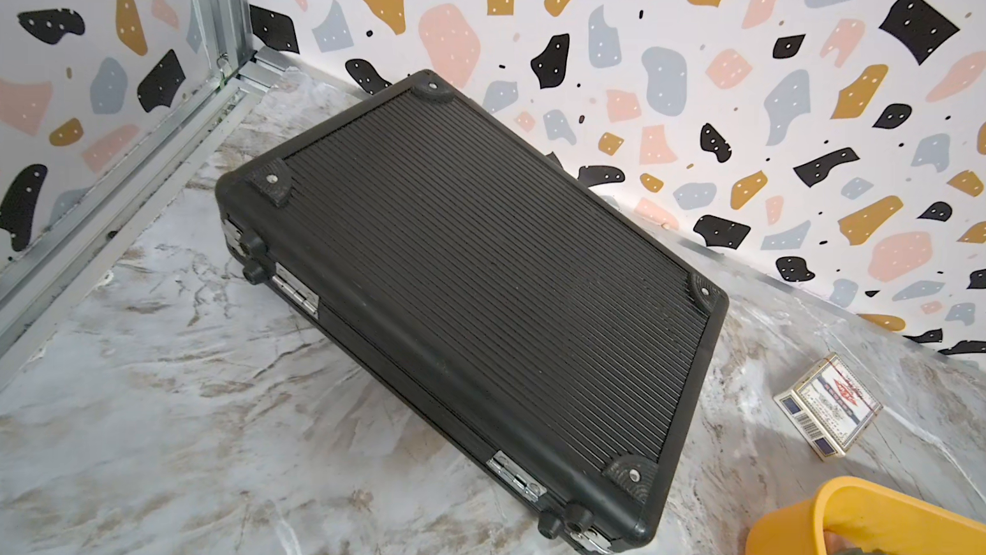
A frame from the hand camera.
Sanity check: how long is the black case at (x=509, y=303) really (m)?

I make the black case at (x=509, y=303) about 0.288 m.

